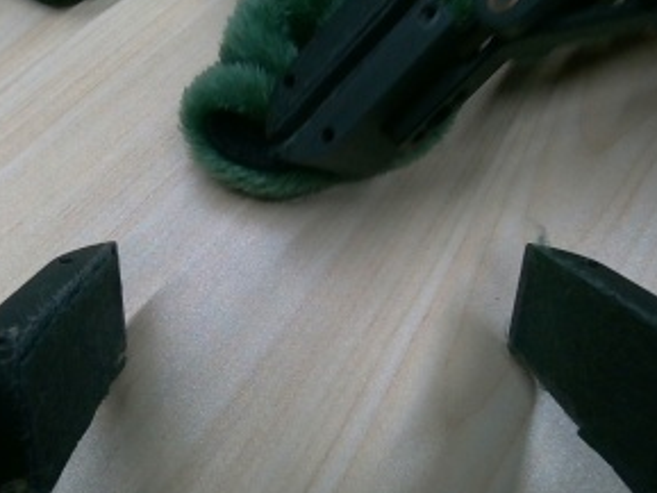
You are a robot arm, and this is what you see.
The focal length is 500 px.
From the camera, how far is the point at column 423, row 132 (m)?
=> 0.096 m
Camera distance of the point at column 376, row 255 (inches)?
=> 4.5 in
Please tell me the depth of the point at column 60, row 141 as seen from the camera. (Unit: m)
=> 0.121 m
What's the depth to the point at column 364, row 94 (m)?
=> 0.089 m
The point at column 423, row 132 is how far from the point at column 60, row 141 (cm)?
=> 9.1 cm
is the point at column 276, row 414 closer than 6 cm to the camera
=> no
